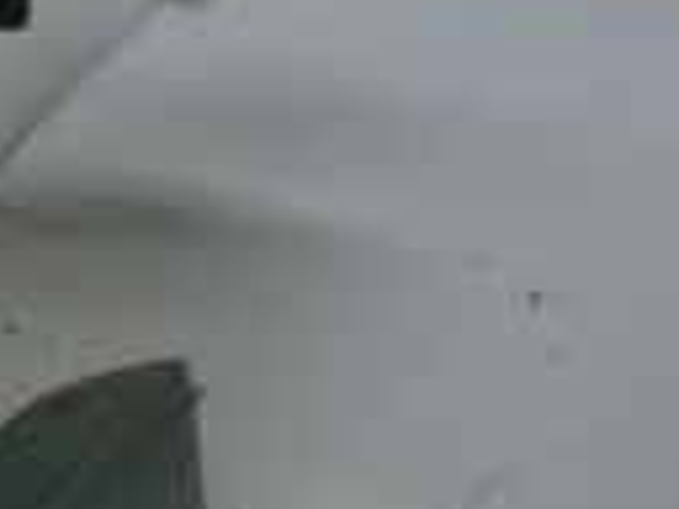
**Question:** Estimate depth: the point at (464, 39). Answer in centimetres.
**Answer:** It's about 42.3 centimetres away.

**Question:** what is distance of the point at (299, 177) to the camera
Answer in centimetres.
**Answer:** 33.5 centimetres or so.

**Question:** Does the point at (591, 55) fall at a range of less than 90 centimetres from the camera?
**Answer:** yes

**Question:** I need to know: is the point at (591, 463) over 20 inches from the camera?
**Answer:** no

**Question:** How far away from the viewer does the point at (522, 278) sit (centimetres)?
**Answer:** It's about 27.1 centimetres away.

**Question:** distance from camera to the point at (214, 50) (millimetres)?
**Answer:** Estimated at 439 millimetres.

